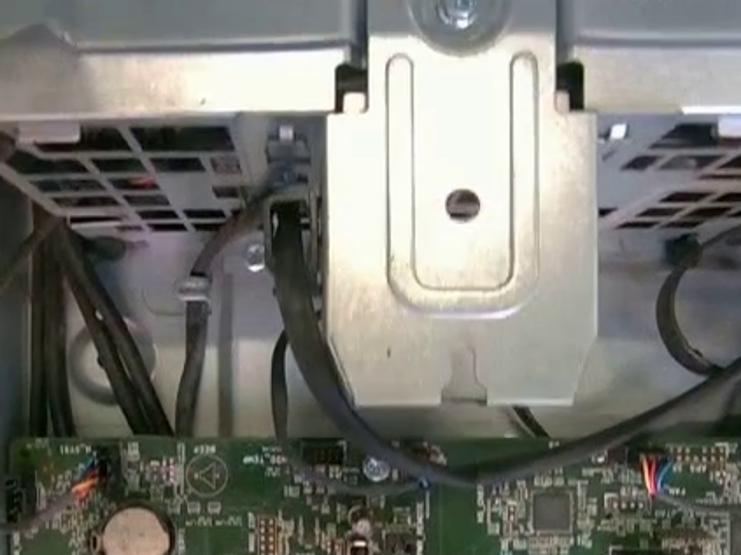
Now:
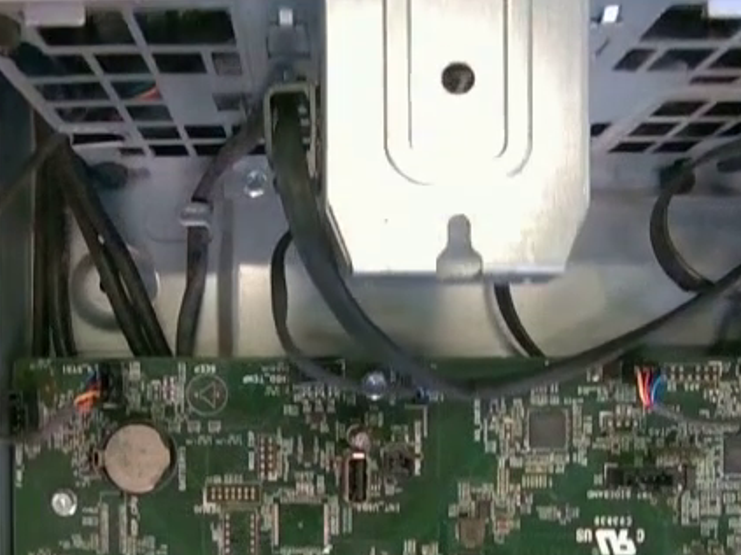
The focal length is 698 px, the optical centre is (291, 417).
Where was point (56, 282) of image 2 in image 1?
[54, 357]
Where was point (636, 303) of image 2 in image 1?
[642, 381]
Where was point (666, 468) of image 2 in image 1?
[672, 551]
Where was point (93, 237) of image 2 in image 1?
[91, 313]
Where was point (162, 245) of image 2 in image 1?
[160, 318]
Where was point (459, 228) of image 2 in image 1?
[464, 360]
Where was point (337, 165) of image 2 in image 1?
[338, 292]
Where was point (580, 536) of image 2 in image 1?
out of view
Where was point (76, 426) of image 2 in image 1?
[74, 506]
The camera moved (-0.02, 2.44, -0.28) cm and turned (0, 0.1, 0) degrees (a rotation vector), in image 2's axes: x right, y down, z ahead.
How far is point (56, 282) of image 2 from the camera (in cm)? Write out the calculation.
Same point in image 1: (54, 357)
Lens distortion: small
Corrected for the turn = (54, 357) rotated by (0, -0.1, 0) degrees = (53, 357)
Shift in y = 357 - 282 = 75 px
Pixels from centre = 357 - 417 = -60 px
Depth = (focal length * move down - pixels from centre * move ahead) / shift = (698 * 2.44 - (-60) * (-0.28)) / 75 = (1703.12 - 16.8) / 75 = 1686.32 / 75 = 22.5 cm
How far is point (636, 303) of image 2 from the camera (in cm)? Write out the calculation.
Same point in image 1: (642, 381)
Lens distortion: small
Corrected for the turn = (642, 381) rotated by (0, -0.1, 0) degrees = (640, 381)
Shift in y = 381 - 303 = 78 px
Pixels from centre = 381 - 417 = -36 px
Depth = (focal length * move down - pixels from centre * move ahead) / shift = (698 * 2.44 - (-36) * (-0.28)) / 78 = (1703.12 - 10.08) / 78 = 1693.04 / 78 = 21.7 cm
